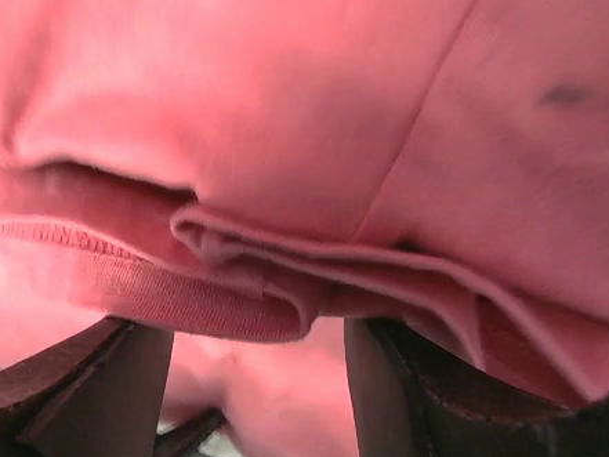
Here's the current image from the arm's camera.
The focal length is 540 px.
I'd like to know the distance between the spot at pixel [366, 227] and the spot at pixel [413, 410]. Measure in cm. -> It's about 4.8 cm.
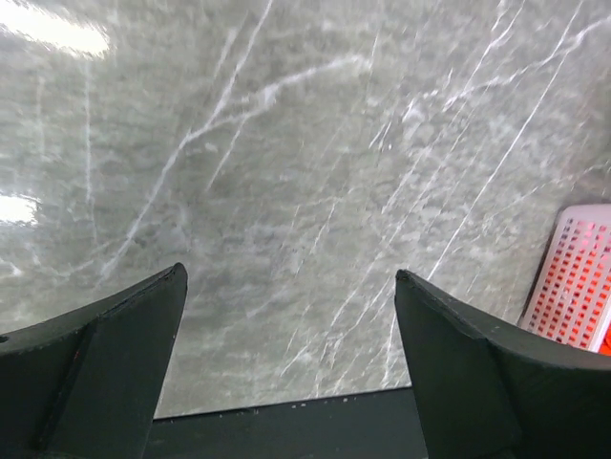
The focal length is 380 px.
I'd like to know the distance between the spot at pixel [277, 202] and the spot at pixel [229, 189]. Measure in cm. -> It's about 4.0 cm.
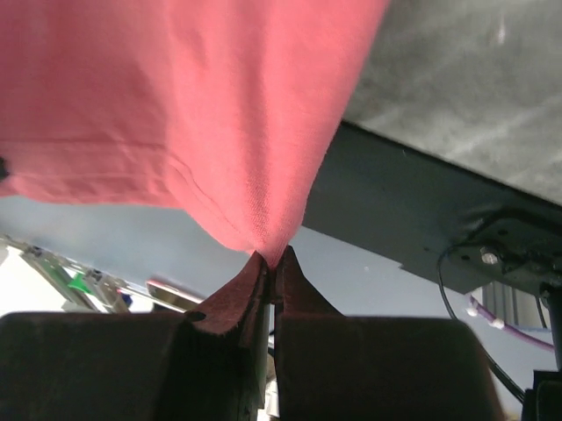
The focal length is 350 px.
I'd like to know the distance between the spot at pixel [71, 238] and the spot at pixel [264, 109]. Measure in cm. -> It's about 50.3 cm.
